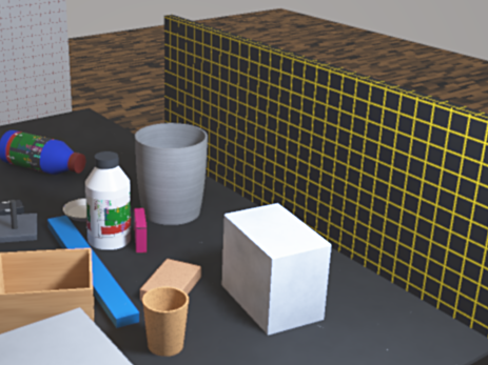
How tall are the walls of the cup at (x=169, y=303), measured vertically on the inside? 50 mm.
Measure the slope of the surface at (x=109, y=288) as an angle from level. 0 degrees.
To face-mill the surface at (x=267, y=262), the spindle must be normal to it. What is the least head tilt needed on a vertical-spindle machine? 90 degrees.
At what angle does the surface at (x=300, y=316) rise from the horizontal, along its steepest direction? 90 degrees.
